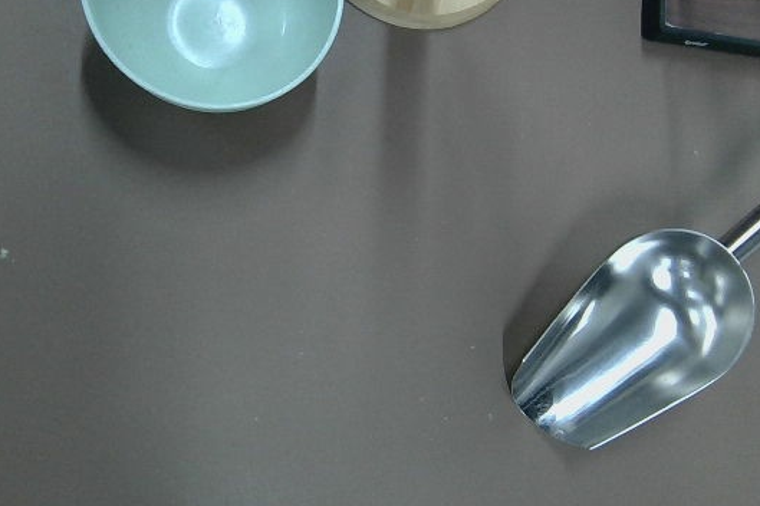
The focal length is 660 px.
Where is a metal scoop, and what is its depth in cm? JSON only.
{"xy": [657, 324], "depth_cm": 40.5}
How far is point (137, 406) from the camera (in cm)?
36.7
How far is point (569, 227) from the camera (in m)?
0.423
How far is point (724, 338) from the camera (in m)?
0.394
